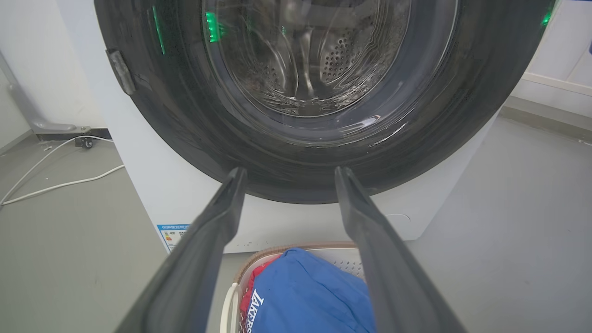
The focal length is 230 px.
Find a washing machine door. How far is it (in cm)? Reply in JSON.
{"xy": [185, 116], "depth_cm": 28.3}
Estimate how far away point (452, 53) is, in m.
0.28
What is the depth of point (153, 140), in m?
0.33
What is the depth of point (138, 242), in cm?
57.2
